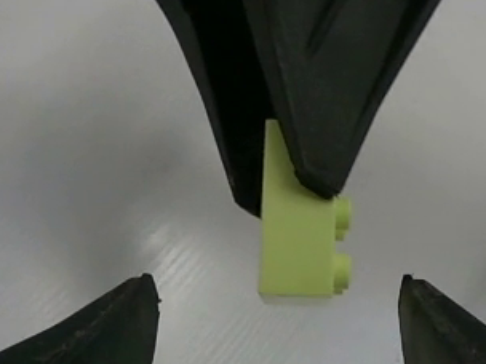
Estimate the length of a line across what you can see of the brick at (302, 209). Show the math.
Real size ≈ 2.4 cm
Edge pixels: (262, 209), (350, 209)
Size in the image = 350 - 262 = 88 px
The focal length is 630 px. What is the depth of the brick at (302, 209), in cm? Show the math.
Depth = focal length * real size / size in the image = 630 * 2.4 / 88 = 17.2 cm
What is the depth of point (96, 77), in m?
0.406
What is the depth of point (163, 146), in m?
0.411
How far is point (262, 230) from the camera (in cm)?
16.1
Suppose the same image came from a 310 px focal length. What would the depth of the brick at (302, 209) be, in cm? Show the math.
Depth = focal length * real size / size in the image = 310 * 2.4 / 88 = 8.5 cm
